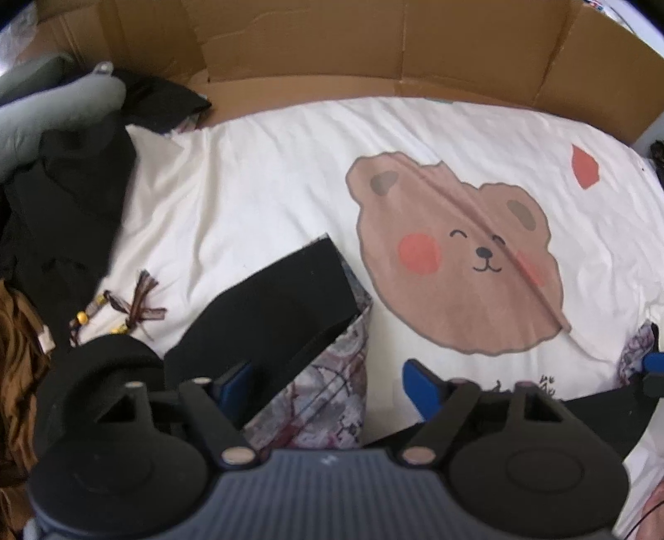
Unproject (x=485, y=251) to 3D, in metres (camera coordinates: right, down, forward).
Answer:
(0.126, -0.033, 0.220)

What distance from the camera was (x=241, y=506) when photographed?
0.142 feet

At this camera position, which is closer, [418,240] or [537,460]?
[537,460]

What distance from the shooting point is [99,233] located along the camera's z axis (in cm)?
21.4

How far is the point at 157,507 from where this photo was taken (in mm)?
39

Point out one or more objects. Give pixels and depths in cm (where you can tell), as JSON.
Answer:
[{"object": "black-and-floral garment", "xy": [291, 316]}, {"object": "brown garment", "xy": [17, 353]}, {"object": "small beaded tassel", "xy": [133, 308], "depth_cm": 21.5}, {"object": "cardboard wall", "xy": [374, 42]}]

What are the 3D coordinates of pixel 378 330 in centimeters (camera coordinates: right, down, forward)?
(3.7, 2.6, 21.3)

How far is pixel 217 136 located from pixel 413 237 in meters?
0.215

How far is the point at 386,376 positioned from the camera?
0.668 feet

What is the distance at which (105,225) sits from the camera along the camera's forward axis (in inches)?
8.52

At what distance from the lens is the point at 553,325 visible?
19.8 centimetres

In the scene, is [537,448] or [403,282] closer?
[537,448]

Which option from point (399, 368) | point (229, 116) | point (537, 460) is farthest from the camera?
point (229, 116)

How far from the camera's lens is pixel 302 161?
0.252 metres

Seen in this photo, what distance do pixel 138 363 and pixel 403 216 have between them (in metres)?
0.219

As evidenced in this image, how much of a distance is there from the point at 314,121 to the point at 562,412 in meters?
0.297

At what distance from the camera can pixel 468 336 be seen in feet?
0.668

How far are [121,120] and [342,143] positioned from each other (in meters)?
0.224
